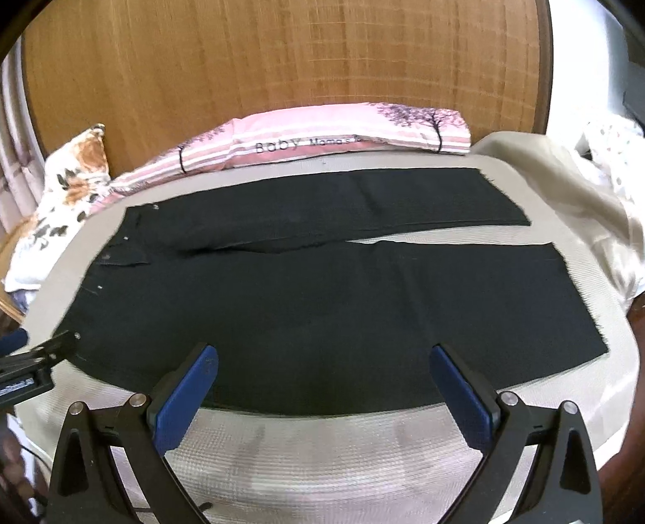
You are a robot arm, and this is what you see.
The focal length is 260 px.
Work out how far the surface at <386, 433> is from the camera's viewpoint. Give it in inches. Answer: The camera is 6.2 inches from the surface at <386, 433>.
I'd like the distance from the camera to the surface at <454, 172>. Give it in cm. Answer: It's 44.4 centimetres away.
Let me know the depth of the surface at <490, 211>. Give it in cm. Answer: Depth: 34.4 centimetres.
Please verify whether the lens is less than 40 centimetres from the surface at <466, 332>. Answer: Yes.
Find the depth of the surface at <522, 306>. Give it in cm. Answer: It's roughly 22.0 centimetres from the lens.
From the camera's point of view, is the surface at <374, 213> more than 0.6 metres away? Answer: No.
